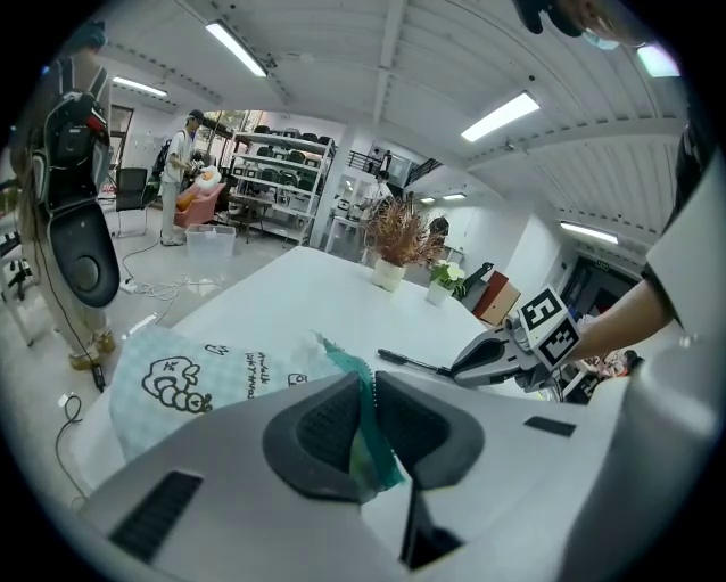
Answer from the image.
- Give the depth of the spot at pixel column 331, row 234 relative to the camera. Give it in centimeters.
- 289.1 cm from the camera.
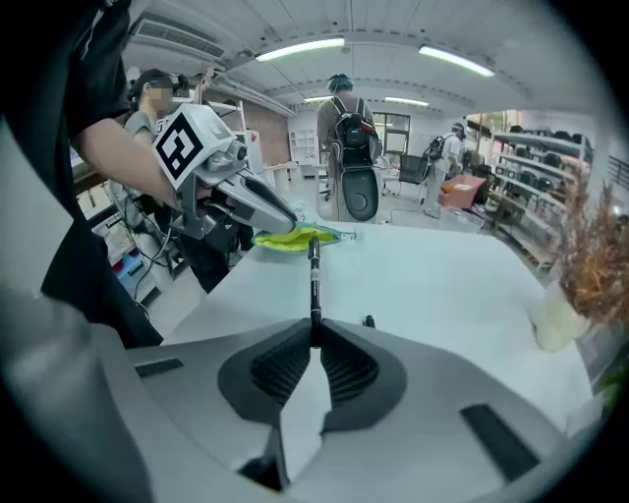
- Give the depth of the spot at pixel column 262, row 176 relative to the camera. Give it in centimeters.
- 292.3 cm from the camera.
